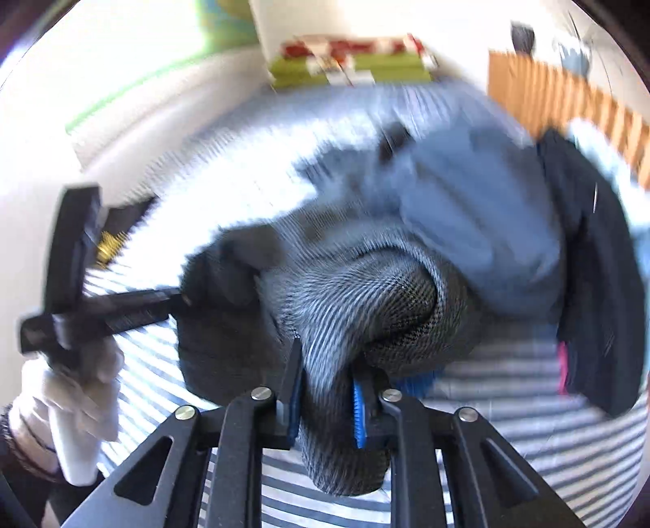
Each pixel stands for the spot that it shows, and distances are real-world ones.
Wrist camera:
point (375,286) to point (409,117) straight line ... 0.649 m.
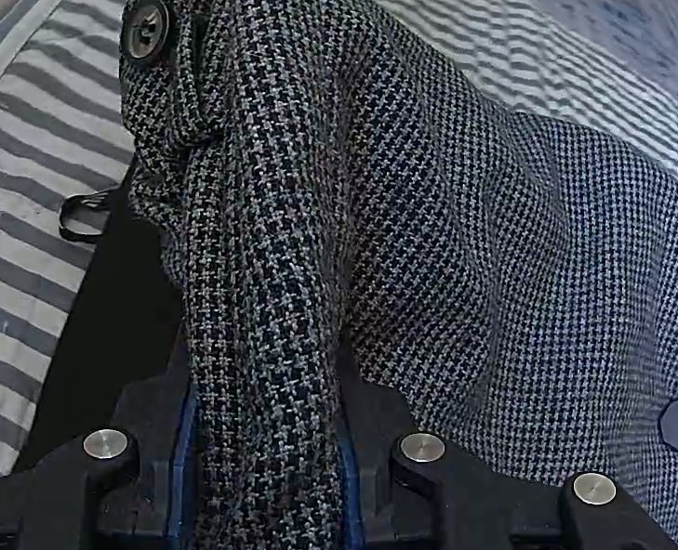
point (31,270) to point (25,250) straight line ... 0.011 m.
